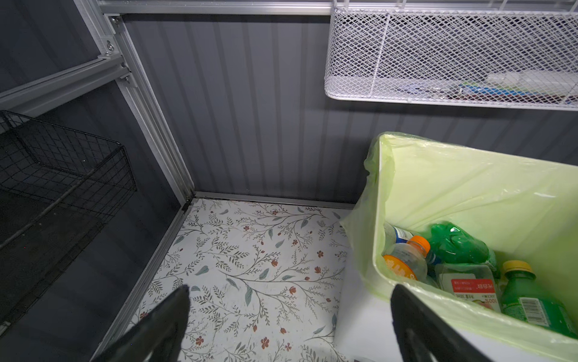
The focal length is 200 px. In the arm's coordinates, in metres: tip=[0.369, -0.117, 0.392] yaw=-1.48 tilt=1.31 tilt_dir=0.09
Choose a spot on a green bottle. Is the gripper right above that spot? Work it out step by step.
Green bottle: pixel (528, 303)
Spot straight below the gripper: below the image
Gap right in the image ≈ 0.322 m
Gap up in the image ≈ 0.061 m
Image right, in the arm's axes = (cos(yaw), sin(yaw)) = (cos(-1.48), sin(-1.48)) = (0.091, -0.996)
Image up, in the arm's axes = (-sin(yaw), cos(yaw)) = (0.996, 0.091)
Move = gap right * image right + gap up * image up = 0.322 * (0.091, -0.996) + 0.061 * (0.996, 0.091) = (0.090, -0.315) m
New position = tip + move = (0.369, -0.117) + (0.090, -0.315) = (0.459, -0.432) m
Distance to move = sqrt(0.090^2 + (-0.315)^2) = 0.328 m
Lined up (within 0.02 m)? 0.328 >= 0.02, so no
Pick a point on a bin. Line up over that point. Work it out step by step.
Bin: pixel (510, 198)
Spot straight below the gripper: below the image
Gap right in the image ≈ 0.328 m
Gap up in the image ≈ 0.167 m
Image right, in the arm's axes = (cos(yaw), sin(yaw)) = (cos(-1.48), sin(-1.48)) = (0.091, -0.996)
Image up, in the arm's axes = (-sin(yaw), cos(yaw)) = (0.996, 0.091)
Move = gap right * image right + gap up * image up = 0.328 * (0.091, -0.996) + 0.167 * (0.996, 0.091) = (0.196, -0.311) m
New position = tip + move = (0.369, -0.117) + (0.196, -0.311) = (0.565, -0.428) m
Distance to move = sqrt(0.196^2 + (-0.311)^2) = 0.368 m
Lined up before the move (within 0.02 m)? 0.368 >= 0.02, so no
